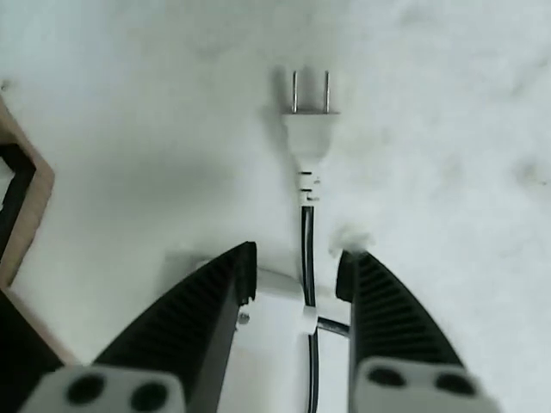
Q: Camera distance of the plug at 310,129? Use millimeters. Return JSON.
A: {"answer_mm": 153}
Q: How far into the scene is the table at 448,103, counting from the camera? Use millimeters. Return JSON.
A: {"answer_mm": 162}
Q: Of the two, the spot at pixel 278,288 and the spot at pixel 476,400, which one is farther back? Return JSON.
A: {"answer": "spot at pixel 278,288"}
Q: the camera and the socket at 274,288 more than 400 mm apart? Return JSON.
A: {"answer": false}
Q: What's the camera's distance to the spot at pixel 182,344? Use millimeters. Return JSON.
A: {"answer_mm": 88}
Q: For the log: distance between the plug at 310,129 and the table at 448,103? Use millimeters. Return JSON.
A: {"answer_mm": 59}
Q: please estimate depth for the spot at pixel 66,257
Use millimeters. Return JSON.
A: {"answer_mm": 170}
